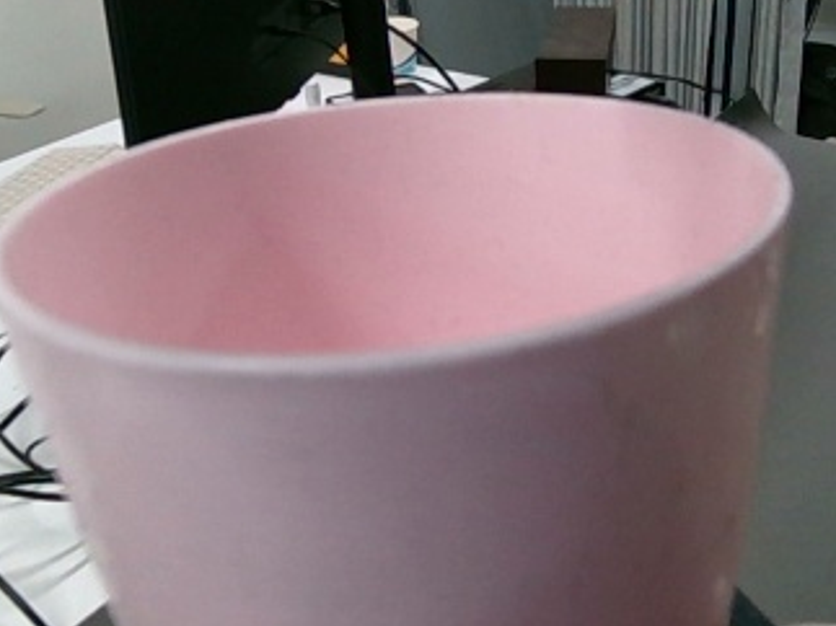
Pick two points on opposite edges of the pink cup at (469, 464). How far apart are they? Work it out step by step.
Actual size ≈ 5.4 cm
Endpoints: (63, 464), (751, 464)
Size in pixels = 751 - 63 = 688 px
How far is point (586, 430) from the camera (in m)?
0.067
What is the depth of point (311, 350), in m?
0.124
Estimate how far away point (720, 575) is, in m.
0.088
